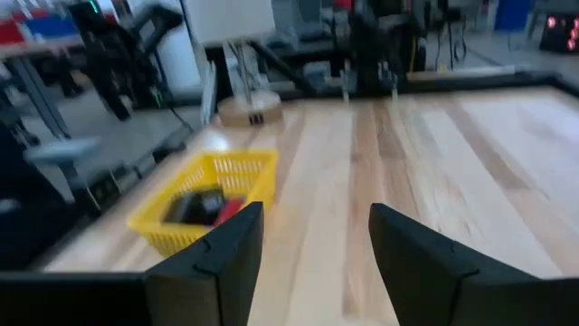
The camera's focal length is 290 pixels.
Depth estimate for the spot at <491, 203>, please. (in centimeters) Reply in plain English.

The spot at <491, 203> has a depth from the camera of 33 cm.

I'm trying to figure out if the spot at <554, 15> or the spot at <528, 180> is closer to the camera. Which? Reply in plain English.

Out of the spot at <554, 15> and the spot at <528, 180>, closest to the camera is the spot at <528, 180>.

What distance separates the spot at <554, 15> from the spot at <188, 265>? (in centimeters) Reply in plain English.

The straight-line distance between the spot at <554, 15> and the spot at <188, 265> is 520 cm.

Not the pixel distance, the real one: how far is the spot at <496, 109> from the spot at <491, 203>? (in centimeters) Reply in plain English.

In the real scene, the spot at <496, 109> and the spot at <491, 203> are separated by 31 cm, point to point.

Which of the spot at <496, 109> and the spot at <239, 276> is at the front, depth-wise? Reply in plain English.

When the spot at <496, 109> and the spot at <239, 276> are compared by distance to the camera, the closer is the spot at <239, 276>.

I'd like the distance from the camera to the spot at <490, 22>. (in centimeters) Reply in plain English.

The spot at <490, 22> is at a depth of 438 cm.

